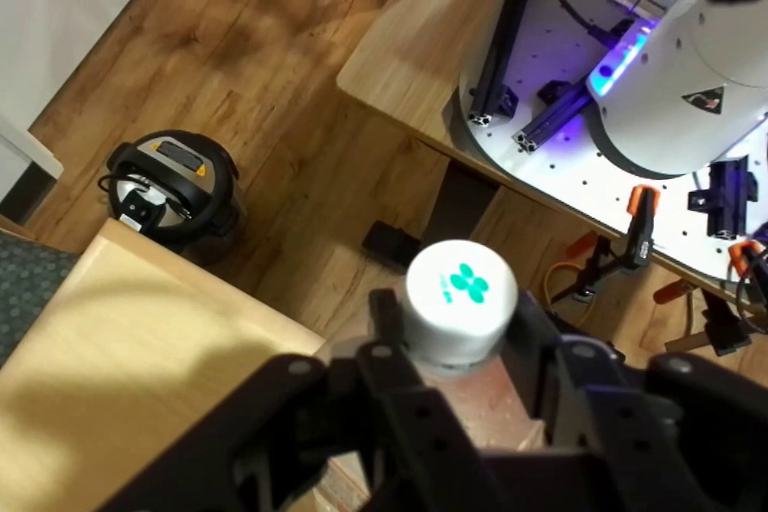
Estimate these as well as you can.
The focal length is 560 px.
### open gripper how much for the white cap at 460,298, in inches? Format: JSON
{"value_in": 1.2}

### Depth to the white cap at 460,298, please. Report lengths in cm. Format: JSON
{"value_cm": 15.0}

